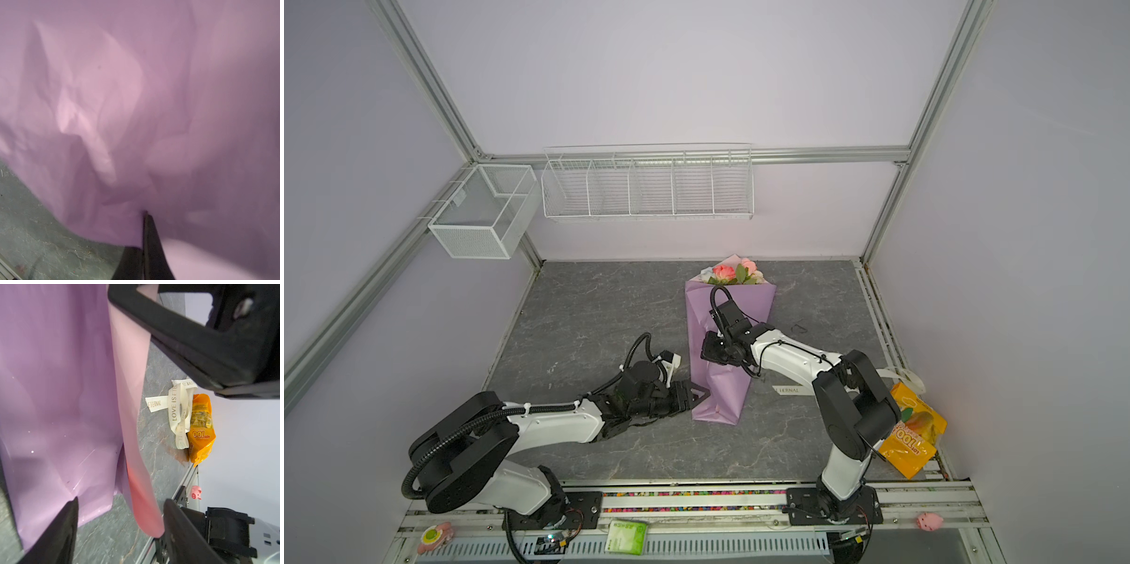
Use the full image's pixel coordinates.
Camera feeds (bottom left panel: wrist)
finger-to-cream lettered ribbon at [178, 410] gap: 296 mm
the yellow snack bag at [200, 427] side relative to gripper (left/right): Right
